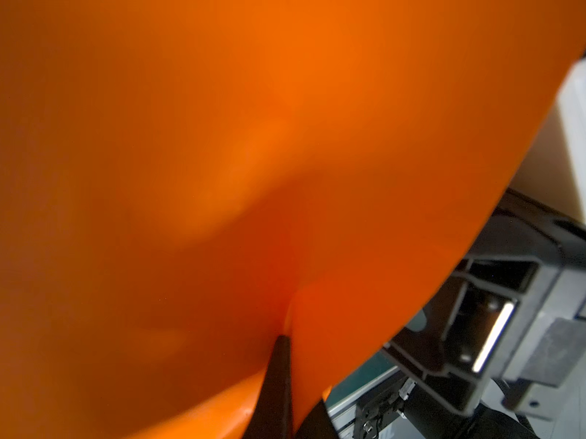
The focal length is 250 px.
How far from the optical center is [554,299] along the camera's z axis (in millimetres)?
75

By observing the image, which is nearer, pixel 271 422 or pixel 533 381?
pixel 271 422

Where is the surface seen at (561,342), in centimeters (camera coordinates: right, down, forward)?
(8.1, 3.5, 7.7)

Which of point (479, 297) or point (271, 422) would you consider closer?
point (271, 422)

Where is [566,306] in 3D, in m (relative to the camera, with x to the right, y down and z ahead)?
(0.081, 0.024, 0.076)

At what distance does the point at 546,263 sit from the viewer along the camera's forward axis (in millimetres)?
74

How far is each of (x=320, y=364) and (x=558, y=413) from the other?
0.251 ft

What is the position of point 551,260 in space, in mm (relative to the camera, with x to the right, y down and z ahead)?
(76, 11, 74)

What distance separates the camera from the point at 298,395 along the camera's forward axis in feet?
0.219

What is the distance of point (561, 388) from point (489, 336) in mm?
25

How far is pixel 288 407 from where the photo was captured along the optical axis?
0.064 m

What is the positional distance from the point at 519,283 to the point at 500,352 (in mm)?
21

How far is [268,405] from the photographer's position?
6.3cm

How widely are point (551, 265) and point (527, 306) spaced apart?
1.3cm

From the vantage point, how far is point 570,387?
0.257 feet

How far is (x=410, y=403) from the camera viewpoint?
32.5 centimetres

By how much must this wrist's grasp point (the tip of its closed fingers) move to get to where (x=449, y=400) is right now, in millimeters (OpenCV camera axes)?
(57, 11, -6)

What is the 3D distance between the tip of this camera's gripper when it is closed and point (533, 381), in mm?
79

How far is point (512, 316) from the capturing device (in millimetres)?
76

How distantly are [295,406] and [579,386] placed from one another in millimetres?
88

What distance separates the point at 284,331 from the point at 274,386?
2.9 cm

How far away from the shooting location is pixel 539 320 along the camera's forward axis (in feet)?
0.249
